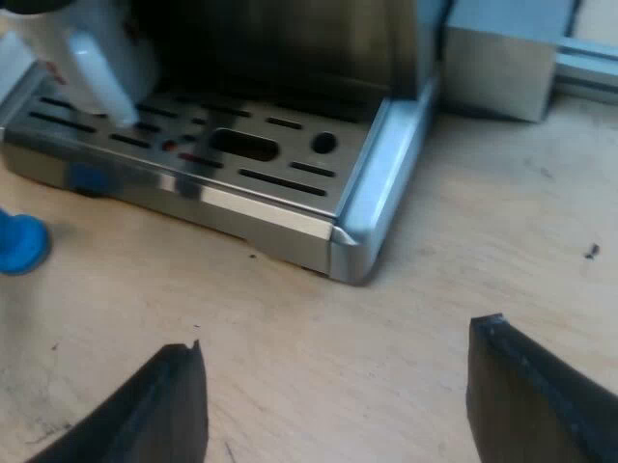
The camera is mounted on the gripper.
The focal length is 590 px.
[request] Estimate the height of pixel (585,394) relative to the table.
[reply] 11.5 inches
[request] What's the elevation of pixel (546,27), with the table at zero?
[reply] 3.2 inches
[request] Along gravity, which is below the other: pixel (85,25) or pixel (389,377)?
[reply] Pixel (389,377)
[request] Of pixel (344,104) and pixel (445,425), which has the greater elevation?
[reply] Pixel (344,104)
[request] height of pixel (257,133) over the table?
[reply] 2.2 inches
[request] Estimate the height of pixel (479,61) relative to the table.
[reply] 2.2 inches
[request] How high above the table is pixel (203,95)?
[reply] 2.2 inches
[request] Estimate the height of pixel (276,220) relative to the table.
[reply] 2.1 inches
